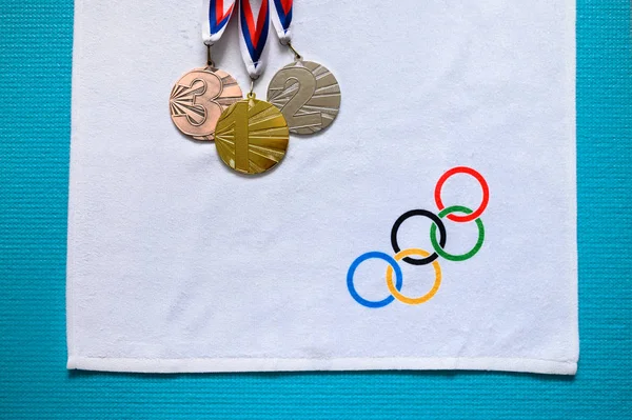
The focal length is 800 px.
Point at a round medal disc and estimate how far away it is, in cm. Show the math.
Position in the image: (252, 136)
Edges: (248, 173), (254, 95)
Size in pixels = sqrt((254 - 248)^2 + (173 - 95)^2) = 78 px
Physical size ≈ 5.2 cm
Depth = focal length * physical size / size in pixels = 800 * 5.2 / 78 = 53.3 cm
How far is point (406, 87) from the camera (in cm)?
54.2
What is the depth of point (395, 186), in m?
0.54
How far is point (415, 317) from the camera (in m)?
0.54
